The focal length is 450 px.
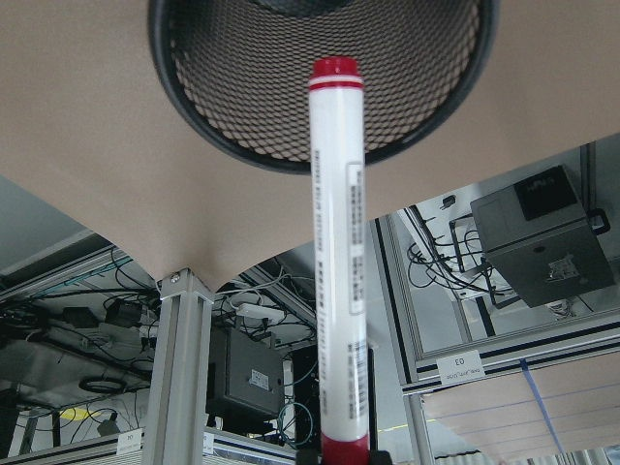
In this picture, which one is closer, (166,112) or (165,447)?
(166,112)

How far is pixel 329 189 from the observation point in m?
0.122

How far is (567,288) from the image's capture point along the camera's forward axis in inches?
64.59

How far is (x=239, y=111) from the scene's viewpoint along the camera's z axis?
0.529ft

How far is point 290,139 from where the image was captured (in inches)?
6.61

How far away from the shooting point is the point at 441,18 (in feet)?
0.487

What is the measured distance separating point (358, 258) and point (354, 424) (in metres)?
0.051

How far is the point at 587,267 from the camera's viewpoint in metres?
1.532

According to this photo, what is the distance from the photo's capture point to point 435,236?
175.8 cm

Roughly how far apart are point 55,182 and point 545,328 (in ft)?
2.751

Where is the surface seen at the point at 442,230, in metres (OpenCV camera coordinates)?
(0.507, -0.016, 1.725)

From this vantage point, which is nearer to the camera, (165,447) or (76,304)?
(165,447)

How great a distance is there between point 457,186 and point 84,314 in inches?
81.85

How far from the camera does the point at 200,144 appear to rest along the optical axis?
284 mm

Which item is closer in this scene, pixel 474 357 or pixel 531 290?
pixel 474 357

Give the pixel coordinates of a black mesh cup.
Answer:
(224, 115)

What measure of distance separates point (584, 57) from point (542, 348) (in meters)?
0.703

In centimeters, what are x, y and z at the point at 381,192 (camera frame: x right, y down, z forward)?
(5.2, -3.1, 33.1)

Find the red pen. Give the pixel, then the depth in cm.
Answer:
[336,261], 12.5 cm
